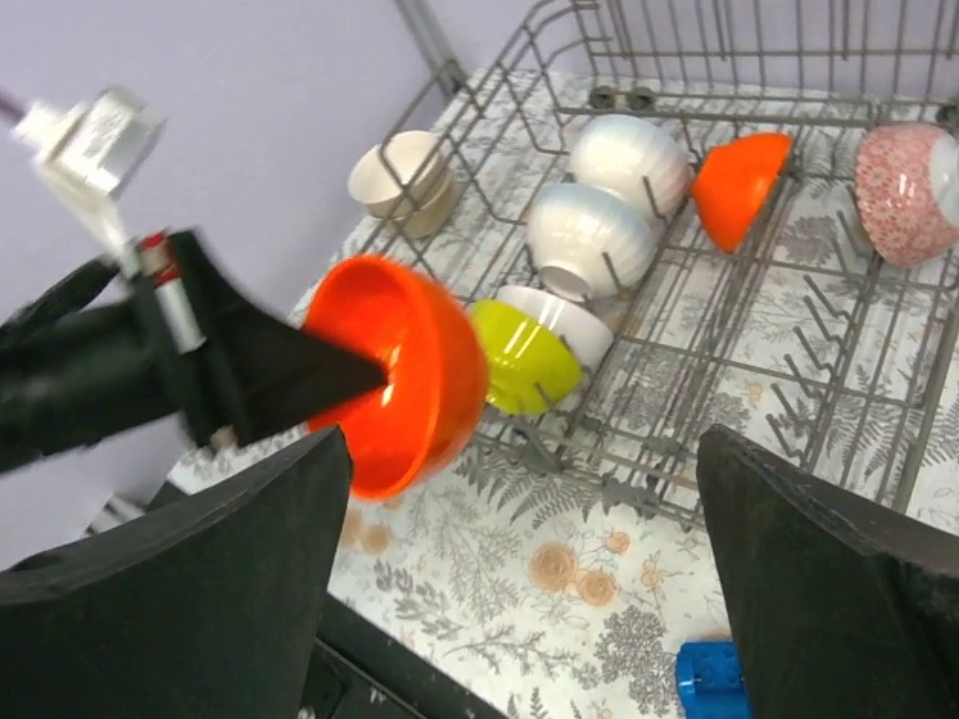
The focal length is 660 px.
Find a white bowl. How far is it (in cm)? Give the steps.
Location: (583, 225)
Endpoints: (529, 217), (643, 274)
Apparent span = sqrt((643 - 529)**2 + (274 - 217)**2) = 127 px
Real span ~ 11.0 cm
Distance from the camera = focal length * real span / apparent span = 660 * 11.0 / 127 = 57.2 cm
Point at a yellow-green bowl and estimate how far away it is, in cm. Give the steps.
Location: (534, 367)
Endpoints: (520, 313), (540, 414)
Apparent span = sqrt((540 - 520)**2 + (414 - 313)**2) = 103 px
Real span ~ 8.4 cm
Distance from the camera = focal length * real span / apparent span = 660 * 8.4 / 103 = 53.8 cm
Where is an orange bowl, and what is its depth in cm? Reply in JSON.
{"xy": [381, 312], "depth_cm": 33.3}
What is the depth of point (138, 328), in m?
0.27
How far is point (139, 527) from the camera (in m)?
0.09
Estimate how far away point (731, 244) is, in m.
0.58
